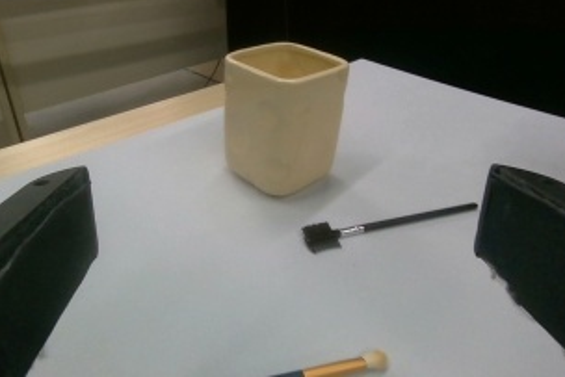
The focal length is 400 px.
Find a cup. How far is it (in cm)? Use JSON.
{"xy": [305, 91], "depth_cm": 29.8}
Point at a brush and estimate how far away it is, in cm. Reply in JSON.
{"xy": [320, 236], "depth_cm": 30.4}
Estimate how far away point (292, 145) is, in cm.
31.8
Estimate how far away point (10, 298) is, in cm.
6.1
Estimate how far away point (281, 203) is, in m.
0.346
